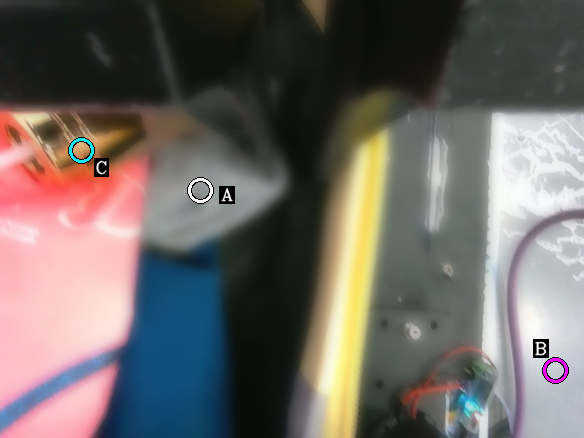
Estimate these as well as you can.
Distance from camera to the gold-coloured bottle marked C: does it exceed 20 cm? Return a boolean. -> False
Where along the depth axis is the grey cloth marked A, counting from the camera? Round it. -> 14 cm.
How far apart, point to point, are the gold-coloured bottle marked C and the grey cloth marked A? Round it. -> 4 cm.
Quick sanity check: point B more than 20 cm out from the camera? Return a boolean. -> True
